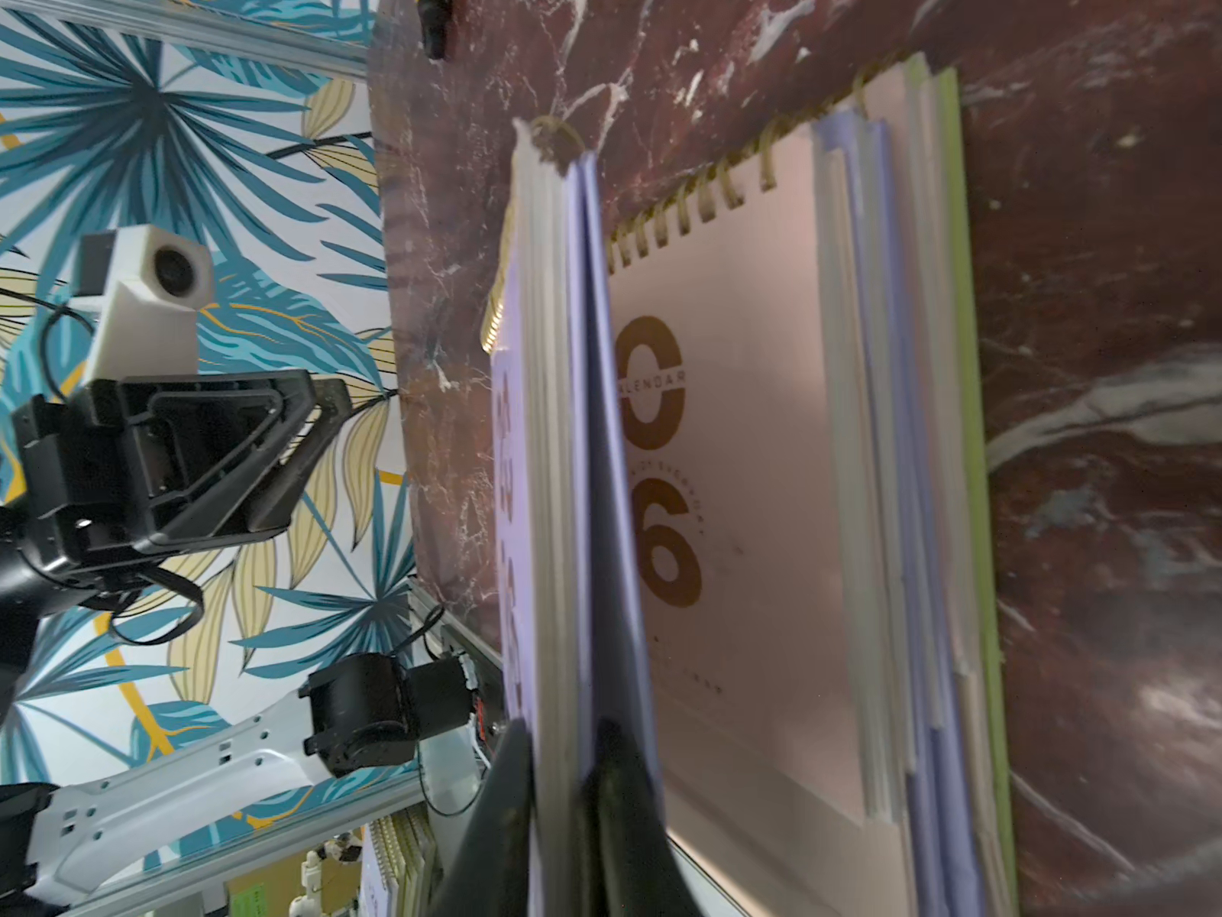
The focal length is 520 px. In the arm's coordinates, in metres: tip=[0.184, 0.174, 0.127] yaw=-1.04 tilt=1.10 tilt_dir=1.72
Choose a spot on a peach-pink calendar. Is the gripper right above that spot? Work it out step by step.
Peach-pink calendar: pixel (736, 477)
Going straight down, the gripper lands at: (777, 664)
Offset right in the image ≈ -0.012 m
Offset up in the image ≈ 0.042 m
Image right, in the arm's axes = (cos(yaw), sin(yaw)) = (cos(-1.04), sin(-1.04)) = (0.506, -0.862)
Image up, in the arm's axes = (-sin(yaw), cos(yaw)) = (0.862, 0.506)
Move = offset right × image right + offset up × image up = -0.012 × (0.506, -0.862) + 0.042 × (0.862, 0.506) = (0.030, 0.032) m
Target = tip + move = (0.184, 0.174) + (0.030, 0.032) = (0.214, 0.206) m
Length of the move = √(0.030² + 0.032²) = 0.044 m
Lined up (within 0.02 m)? 0.044 ≥ 0.02, so no
